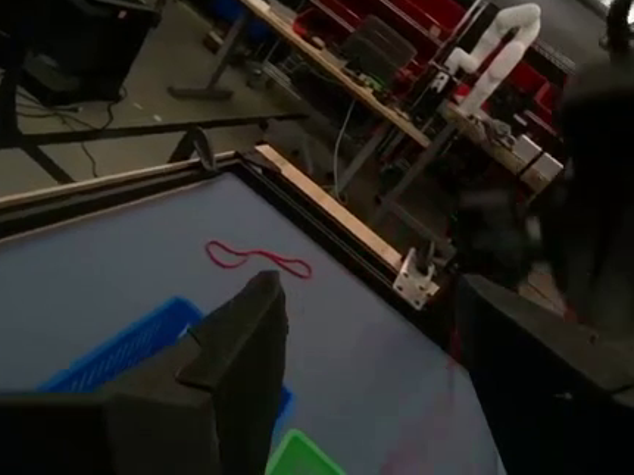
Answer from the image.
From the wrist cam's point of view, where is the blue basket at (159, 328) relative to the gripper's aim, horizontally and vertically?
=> 0.129 metres to the left, 0.130 metres down.
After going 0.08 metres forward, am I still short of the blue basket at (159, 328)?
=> Yes.
